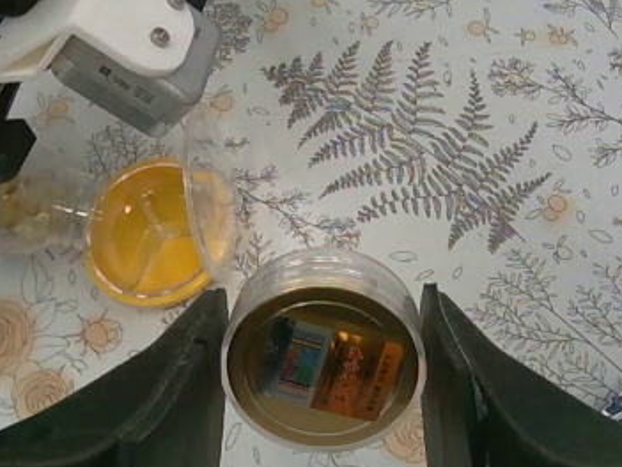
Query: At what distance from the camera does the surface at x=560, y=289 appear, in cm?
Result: 30.7
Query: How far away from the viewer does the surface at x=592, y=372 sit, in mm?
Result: 293
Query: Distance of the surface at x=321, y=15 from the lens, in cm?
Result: 38.0
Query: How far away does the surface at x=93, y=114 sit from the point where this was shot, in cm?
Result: 38.1
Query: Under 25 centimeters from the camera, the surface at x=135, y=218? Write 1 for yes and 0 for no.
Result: 0
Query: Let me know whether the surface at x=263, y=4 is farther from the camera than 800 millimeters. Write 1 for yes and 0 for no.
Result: 0
